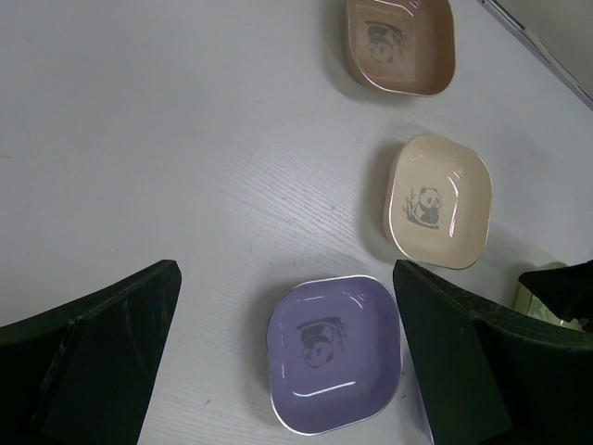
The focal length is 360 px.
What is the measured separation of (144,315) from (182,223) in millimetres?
220

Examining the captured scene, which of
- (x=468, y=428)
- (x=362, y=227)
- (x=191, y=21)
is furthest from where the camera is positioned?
(x=362, y=227)

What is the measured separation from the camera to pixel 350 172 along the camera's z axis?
39.7 centimetres

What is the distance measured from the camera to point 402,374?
16.27 inches

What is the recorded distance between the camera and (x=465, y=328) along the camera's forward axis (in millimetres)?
89

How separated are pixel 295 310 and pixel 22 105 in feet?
0.957

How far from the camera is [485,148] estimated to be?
477mm

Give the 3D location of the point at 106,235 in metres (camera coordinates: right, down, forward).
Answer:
(-0.163, 0.007, 0.304)

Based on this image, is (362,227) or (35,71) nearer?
(35,71)

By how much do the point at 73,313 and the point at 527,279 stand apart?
478 millimetres

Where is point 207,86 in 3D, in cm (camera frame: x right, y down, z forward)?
(-8.7, -13.3, 34.1)

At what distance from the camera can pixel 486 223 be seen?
0.429 m

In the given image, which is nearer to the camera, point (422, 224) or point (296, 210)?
point (296, 210)

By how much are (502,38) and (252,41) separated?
36.5cm

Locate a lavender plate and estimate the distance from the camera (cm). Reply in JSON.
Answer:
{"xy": [334, 352], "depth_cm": 37.9}

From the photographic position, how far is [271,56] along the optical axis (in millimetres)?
367

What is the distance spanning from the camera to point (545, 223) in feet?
1.695

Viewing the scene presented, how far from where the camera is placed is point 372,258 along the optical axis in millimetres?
403
